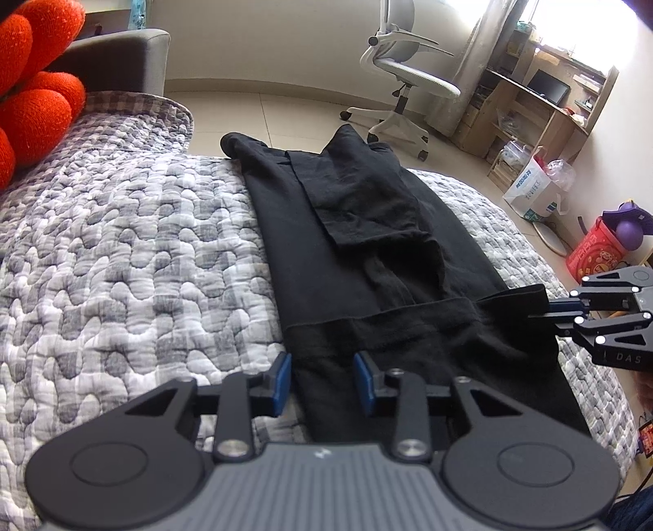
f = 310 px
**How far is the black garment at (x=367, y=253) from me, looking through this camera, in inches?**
around 9.3 in

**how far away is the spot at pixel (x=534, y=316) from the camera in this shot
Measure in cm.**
around 20.1 cm

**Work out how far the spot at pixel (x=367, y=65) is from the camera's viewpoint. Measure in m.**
around 1.280 m

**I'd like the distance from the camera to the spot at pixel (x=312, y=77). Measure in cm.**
around 174.9 cm

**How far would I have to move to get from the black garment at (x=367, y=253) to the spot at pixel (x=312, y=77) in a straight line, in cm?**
around 208.2 cm

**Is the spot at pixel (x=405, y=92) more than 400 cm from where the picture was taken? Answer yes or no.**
no

